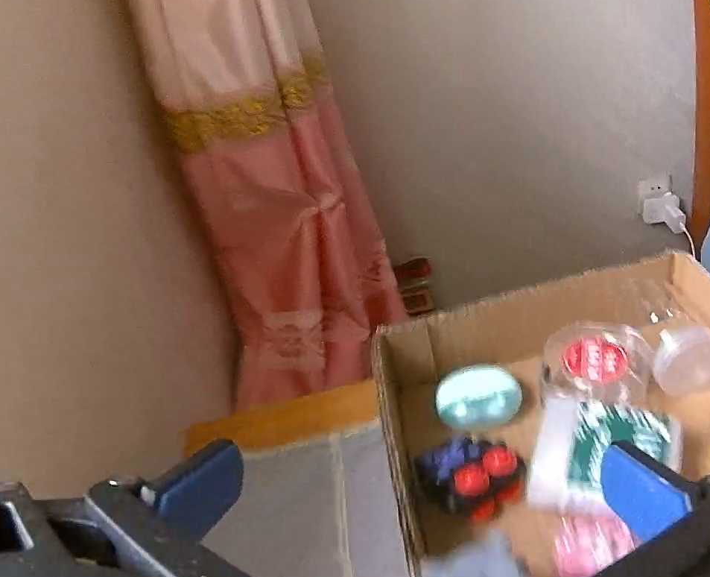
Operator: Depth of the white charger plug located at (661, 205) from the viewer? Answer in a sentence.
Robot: I'd estimate 107.8 centimeters.
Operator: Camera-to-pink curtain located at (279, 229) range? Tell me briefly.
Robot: 75.9 centimeters, roughly.
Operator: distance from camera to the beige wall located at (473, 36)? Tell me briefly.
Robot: Close to 92.7 centimeters.
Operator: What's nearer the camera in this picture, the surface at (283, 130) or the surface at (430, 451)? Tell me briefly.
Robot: Should be the surface at (430, 451).
